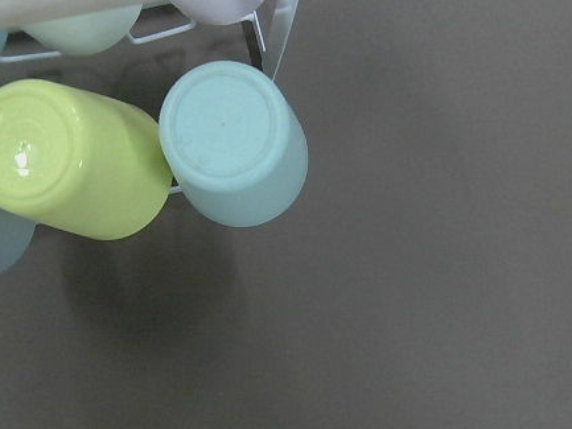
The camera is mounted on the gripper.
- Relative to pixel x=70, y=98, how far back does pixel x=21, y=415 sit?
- 13.5 centimeters, approximately.
